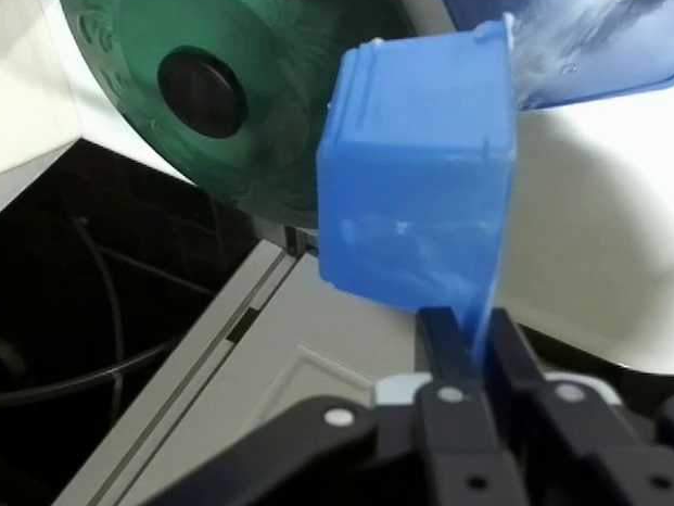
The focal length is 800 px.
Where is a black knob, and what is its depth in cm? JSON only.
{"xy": [196, 81], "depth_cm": 41.7}
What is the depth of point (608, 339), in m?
0.455
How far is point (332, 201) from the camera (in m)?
0.169
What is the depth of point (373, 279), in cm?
17.2
